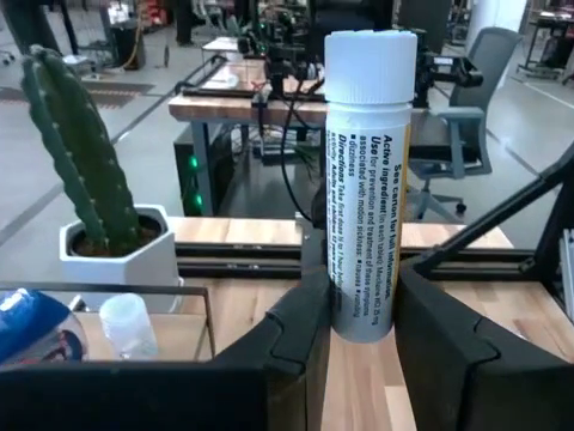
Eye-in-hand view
Please report the distance between the lens and the blue bottle at (7,341). In mm, please. Format: JSON
Answer: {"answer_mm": 244}
Judging by the image, how wide do you think the tall white medicine bottle at (368,180) is in mm? Format: JSON
Answer: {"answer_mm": 18}
How long would a straight line from the tall white medicine bottle at (368,180) to the blue bottle at (7,341) be in mm? Format: JSON
Answer: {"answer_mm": 281}
What is the distance between the camera and the tall white medicine bottle at (368,180) in mm? Format: JSON
Answer: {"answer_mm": 86}
